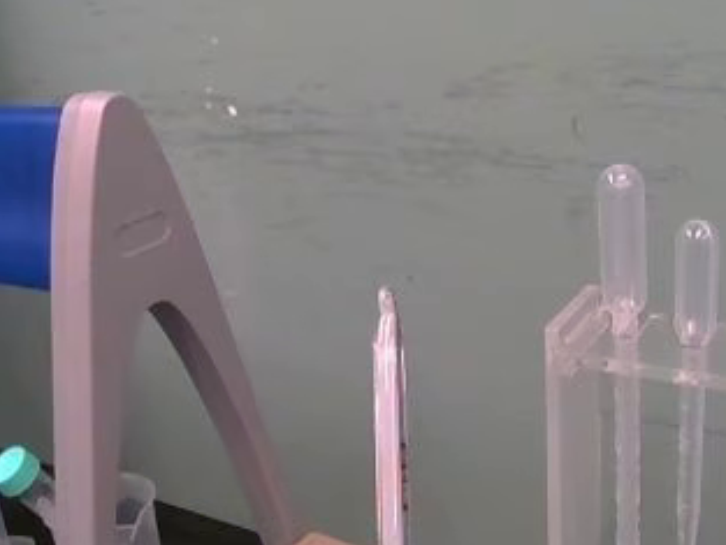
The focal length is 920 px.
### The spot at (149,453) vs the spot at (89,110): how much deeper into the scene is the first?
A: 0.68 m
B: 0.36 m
A: 0.68 m

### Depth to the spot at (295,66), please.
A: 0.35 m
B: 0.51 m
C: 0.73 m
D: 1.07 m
C: 0.73 m

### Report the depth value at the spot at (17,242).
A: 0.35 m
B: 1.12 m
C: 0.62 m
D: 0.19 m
A: 0.35 m

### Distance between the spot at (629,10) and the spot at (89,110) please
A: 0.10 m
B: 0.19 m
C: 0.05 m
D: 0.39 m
D: 0.39 m

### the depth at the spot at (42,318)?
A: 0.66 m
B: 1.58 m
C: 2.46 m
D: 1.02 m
D: 1.02 m

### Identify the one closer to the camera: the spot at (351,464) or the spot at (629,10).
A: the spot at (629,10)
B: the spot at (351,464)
A: the spot at (629,10)

